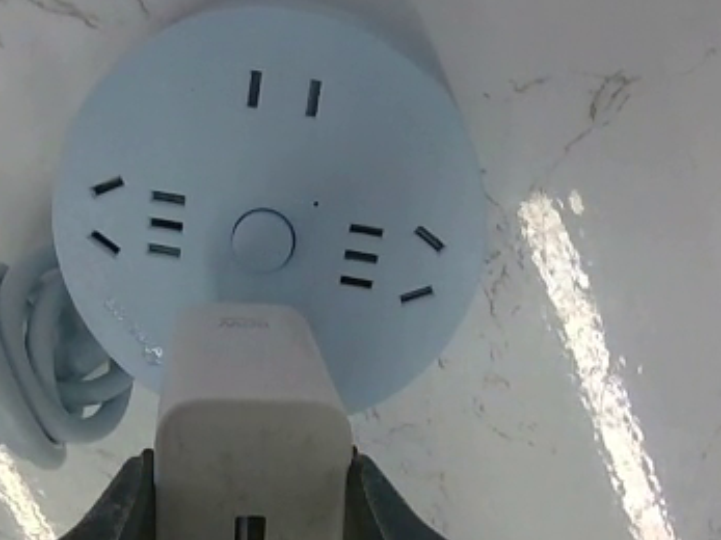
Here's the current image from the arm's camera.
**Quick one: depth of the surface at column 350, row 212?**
Its depth is about 7.7 inches.

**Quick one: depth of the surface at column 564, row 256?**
Its depth is about 8.5 inches.

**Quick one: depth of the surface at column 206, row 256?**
Its depth is about 7.6 inches.

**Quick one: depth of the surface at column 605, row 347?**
Its depth is about 8.7 inches.

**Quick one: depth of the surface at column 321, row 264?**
Its depth is about 7.8 inches.

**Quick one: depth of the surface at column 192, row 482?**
Its depth is about 5.0 inches.

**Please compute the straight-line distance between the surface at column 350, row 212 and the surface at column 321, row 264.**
Around 0.6 inches, point to point.

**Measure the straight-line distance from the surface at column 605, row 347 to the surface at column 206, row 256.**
I'd say 4.2 inches.

